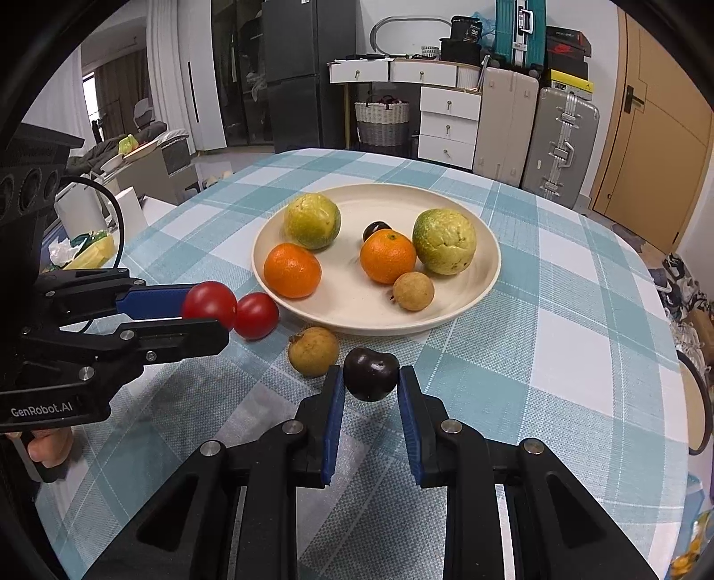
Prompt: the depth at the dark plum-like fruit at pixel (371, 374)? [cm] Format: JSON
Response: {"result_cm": 12.2}

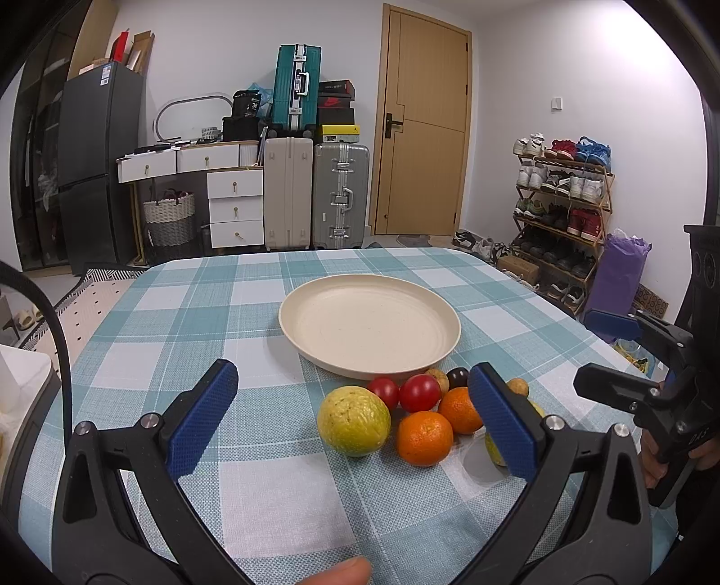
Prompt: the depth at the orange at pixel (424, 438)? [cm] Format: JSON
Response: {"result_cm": 17.3}

